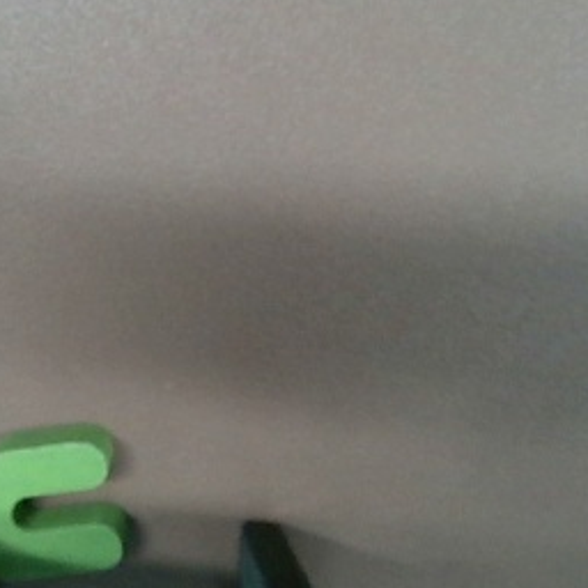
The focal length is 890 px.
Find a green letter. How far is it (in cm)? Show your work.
Location: (35, 543)
Edges: (36, 431), (56, 574)
Size in the image = √((56 − 36)² + (574 − 431)²) = 144 px
Real size ≈ 2.4 cm
Depth = focal length × real size ÷ size in the image = 890 × 2.4 ÷ 144 = 14.8 cm
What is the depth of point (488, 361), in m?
0.145
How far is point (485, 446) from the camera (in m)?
0.147
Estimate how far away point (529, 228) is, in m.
0.141
